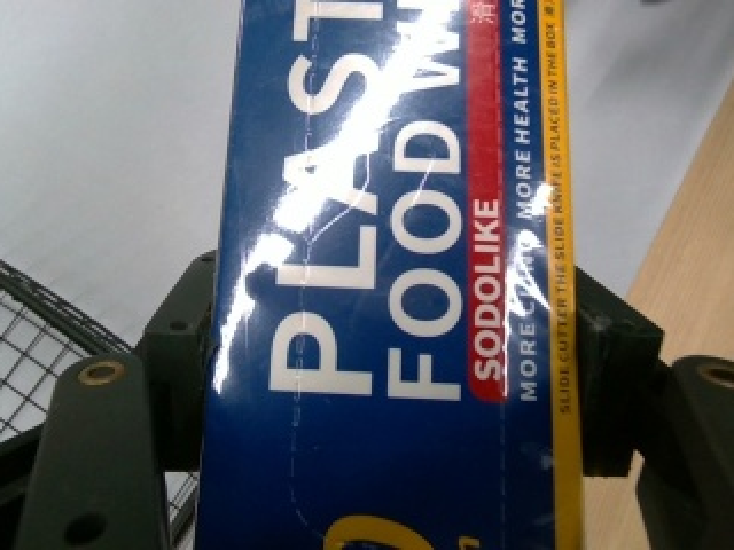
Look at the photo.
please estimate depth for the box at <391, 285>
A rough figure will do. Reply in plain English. From the viewpoint of this photo, the box at <391, 285> is 8 centimetres away.
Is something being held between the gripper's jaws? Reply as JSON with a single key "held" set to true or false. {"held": true}
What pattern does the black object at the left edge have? It has a grid-like wire mesh pattern.
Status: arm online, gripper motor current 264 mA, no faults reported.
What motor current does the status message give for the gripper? The gripper motor current is 264 mA.
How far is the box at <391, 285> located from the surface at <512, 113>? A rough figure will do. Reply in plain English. The segment joining the box at <391, 285> and the surface at <512, 113> has a length of 4 centimetres.
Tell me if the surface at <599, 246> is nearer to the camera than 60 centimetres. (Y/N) Y
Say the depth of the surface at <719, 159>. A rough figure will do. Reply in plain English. From the viewpoint of this photo, the surface at <719, 159> is 31 centimetres away.
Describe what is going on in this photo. A gripper with two dark jaws is holding a blue box of plastic food wrap with white, red and yellow details. Behind it are a pale grey surface, a black wire mesh item on the left and a light wooden surface on the right.
